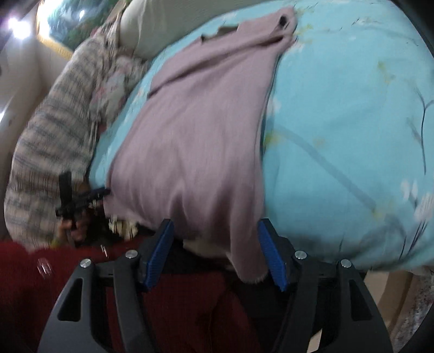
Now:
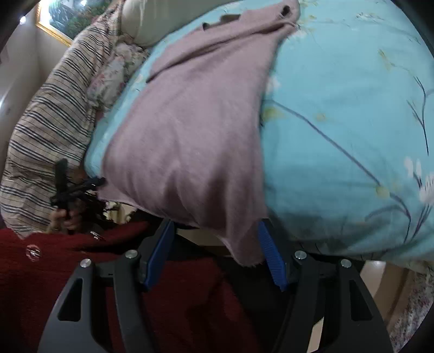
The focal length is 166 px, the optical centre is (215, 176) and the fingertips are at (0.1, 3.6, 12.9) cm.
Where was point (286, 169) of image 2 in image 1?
[286, 195]
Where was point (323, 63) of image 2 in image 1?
[322, 80]
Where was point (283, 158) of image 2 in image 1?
[284, 184]
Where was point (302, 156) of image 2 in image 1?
[301, 182]
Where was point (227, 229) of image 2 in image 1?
[230, 245]
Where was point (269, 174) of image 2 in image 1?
[270, 200]
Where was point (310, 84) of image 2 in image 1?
[309, 104]
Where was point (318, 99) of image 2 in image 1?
[317, 120]
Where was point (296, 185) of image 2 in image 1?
[296, 209]
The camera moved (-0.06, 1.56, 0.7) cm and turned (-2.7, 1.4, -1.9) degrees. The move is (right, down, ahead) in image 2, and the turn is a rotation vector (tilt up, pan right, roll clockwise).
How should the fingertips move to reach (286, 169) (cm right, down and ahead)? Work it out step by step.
In image 1: (286, 195)
Lens distortion: too large to triangulate
Depth ~ 11.8 cm
Right of the camera ~ 5.4 cm
Down from the camera ~ -0.5 cm
Offset = (right, down, depth) - fingertips = (5.4, -0.5, 11.8) - (0.1, 3.6, 12.9) = (5.3, -4.1, -1.1) cm
Between the fingers? no
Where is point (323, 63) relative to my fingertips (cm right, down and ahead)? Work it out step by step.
In image 1: (322, 80)
Lens distortion: too large to triangulate
Depth ~ 11.7 cm
Right of the camera ~ 11.6 cm
Down from the camera ~ -12.1 cm
Offset = (right, down, depth) - fingertips = (11.6, -12.1, 11.7) - (0.1, 3.6, 12.9) = (11.5, -15.7, -1.2) cm
Between the fingers? no
